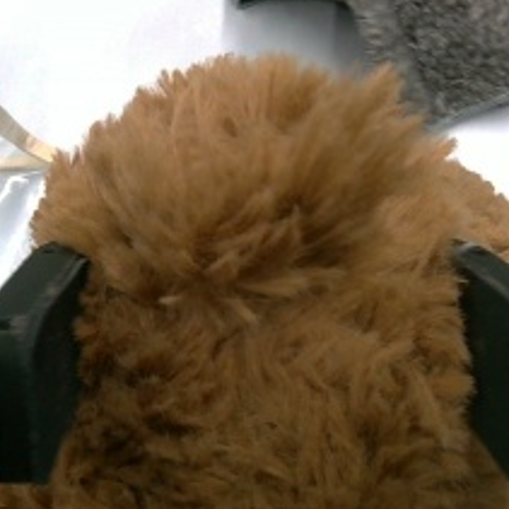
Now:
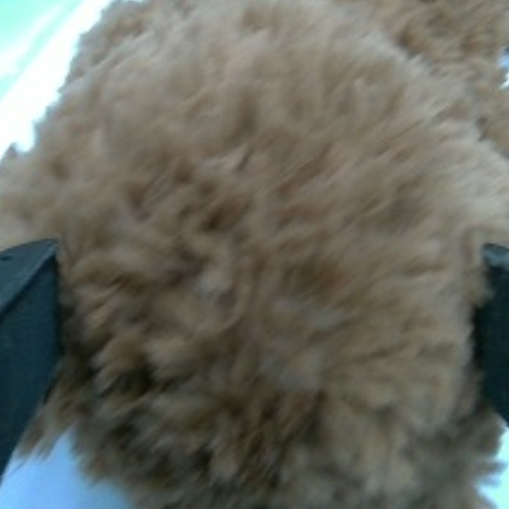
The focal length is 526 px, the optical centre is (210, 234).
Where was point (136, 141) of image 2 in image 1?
moved
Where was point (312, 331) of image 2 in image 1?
moved
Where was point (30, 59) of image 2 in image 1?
hidden
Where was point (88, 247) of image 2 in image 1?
moved
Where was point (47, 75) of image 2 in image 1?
hidden
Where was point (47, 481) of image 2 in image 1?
out of view
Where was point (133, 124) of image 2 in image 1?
moved
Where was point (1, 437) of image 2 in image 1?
on the gripper
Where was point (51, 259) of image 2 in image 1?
on the gripper
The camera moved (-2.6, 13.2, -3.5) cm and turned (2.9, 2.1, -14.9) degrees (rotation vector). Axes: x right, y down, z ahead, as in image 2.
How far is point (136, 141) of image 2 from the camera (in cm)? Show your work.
Same point in image 1: it moved, so can't triangulate
Depth: about 8.2 cm
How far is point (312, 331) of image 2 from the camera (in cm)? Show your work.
Same point in image 1: it moved, so can't triangulate
Depth: about 7.5 cm
